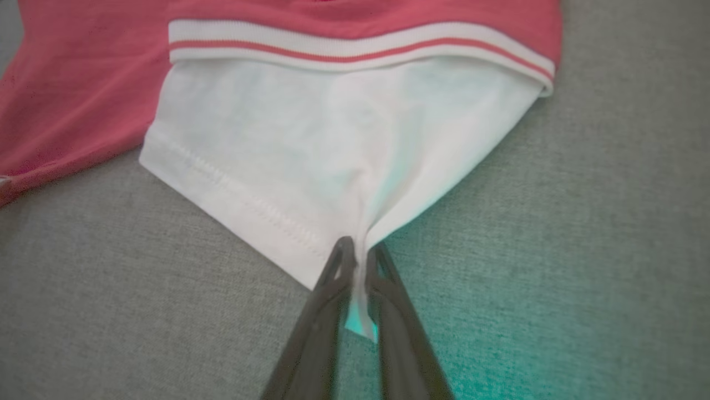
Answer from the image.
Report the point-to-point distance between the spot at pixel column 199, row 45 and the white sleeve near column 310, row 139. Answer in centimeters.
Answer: 6.0 cm
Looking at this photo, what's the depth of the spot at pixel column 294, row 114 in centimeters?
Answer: 11.5 cm
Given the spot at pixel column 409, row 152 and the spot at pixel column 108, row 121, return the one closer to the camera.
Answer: the spot at pixel column 409, row 152
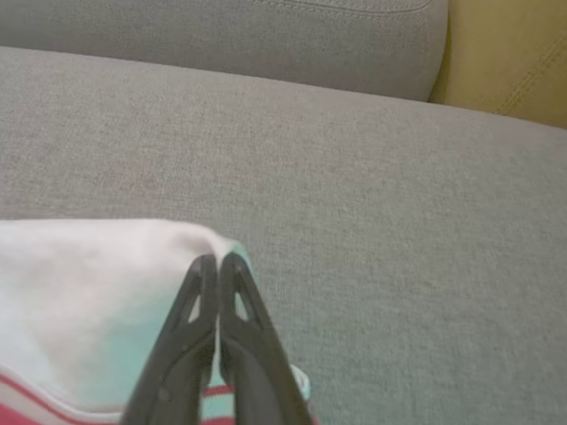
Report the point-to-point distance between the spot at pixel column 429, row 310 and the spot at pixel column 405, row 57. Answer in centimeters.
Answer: 31.3 cm
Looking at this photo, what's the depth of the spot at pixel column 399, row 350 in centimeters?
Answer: 18.5 cm
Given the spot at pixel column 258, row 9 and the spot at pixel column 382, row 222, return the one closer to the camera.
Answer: the spot at pixel column 382, row 222
